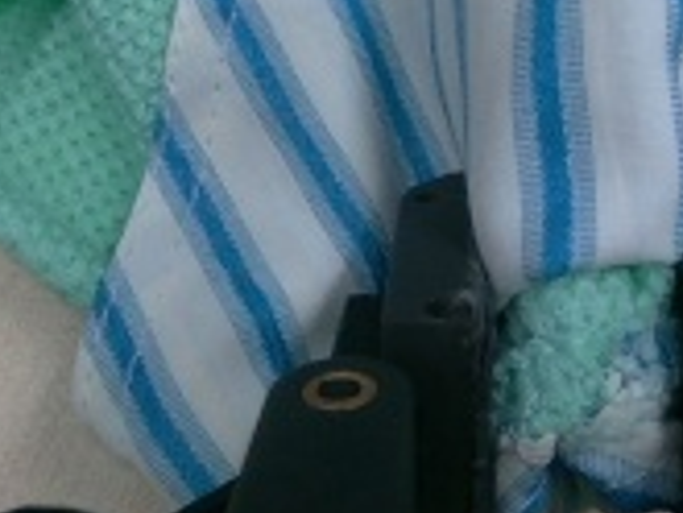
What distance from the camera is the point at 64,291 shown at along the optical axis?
11.6cm

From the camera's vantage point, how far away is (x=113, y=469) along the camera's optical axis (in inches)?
3.87

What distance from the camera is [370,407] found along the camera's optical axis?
0.070m

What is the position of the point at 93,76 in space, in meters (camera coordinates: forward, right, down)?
(0.101, -0.026, -0.020)

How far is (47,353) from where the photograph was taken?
117 millimetres

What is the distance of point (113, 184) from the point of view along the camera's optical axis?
0.102m

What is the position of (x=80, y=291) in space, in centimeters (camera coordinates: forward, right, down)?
(10.5, -2.8, 0.4)

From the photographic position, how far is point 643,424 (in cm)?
7.9

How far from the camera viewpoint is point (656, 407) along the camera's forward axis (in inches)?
3.11

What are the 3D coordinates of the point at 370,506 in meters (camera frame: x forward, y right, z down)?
(0.060, 0.002, 0.016)

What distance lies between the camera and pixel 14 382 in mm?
116

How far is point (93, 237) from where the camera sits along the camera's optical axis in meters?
0.112
